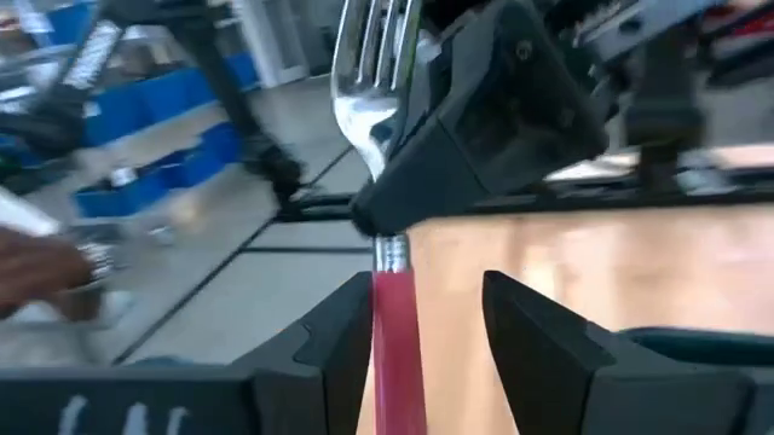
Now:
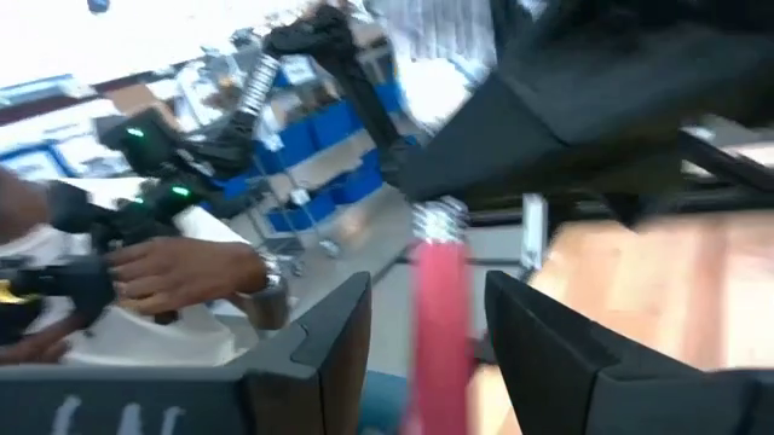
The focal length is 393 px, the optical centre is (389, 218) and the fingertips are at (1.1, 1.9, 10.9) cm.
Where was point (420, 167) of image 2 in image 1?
[384, 206]
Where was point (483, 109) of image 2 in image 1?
[430, 159]
